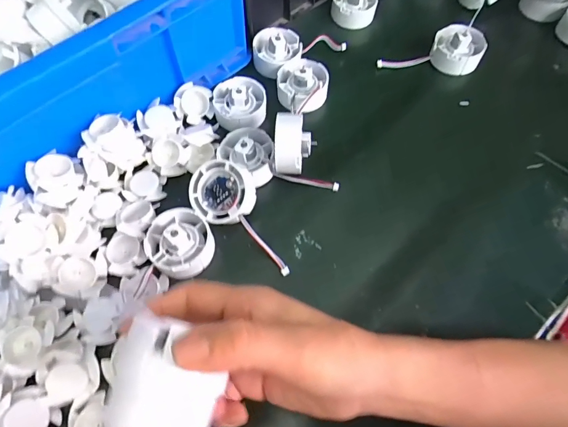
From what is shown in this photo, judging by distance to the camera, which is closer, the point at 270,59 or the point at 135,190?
the point at 135,190

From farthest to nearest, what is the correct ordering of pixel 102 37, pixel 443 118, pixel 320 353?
pixel 443 118 > pixel 102 37 > pixel 320 353

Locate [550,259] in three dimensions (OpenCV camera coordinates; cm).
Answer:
(22.5, 3.9, 31.6)

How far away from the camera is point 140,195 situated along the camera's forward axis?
347mm

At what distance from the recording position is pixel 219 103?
0.390m

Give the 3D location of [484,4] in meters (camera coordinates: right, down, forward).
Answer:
(0.250, -0.260, 0.467)

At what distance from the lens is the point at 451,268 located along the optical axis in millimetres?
324

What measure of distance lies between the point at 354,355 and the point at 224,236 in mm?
179

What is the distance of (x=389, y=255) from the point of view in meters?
0.322

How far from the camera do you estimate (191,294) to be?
0.217m

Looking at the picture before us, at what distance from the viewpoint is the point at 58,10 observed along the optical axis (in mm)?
353

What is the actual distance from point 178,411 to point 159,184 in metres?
0.229

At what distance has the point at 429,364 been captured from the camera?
0.209 meters

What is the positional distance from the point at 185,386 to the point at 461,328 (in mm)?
216

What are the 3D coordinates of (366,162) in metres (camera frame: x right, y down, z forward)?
(0.081, -0.050, 0.370)

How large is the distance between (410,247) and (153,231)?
8.78 inches

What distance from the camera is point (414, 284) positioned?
0.307m

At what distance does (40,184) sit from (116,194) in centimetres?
6.1

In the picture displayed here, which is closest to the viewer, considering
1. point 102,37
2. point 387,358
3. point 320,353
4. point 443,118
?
point 320,353

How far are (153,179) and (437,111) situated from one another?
0.302 metres

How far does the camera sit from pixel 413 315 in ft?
0.983

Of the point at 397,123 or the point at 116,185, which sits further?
the point at 397,123

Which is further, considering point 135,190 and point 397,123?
point 397,123
